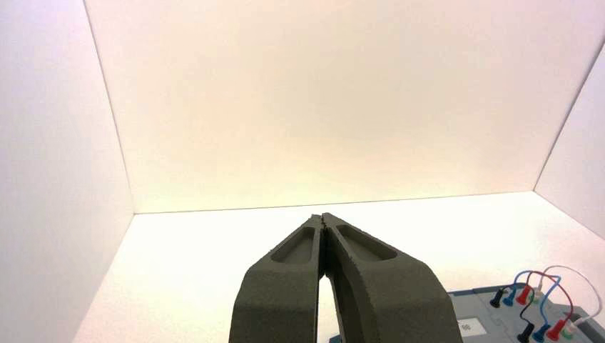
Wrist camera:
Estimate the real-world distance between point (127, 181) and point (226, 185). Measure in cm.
Roughly 22 centimeters.
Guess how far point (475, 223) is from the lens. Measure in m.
Roughly 0.77 meters.
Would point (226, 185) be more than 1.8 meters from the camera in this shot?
No.
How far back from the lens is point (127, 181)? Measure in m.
Roughly 0.71 meters.
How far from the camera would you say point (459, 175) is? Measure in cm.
Roughly 84 centimeters.
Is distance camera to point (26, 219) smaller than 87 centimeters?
Yes.
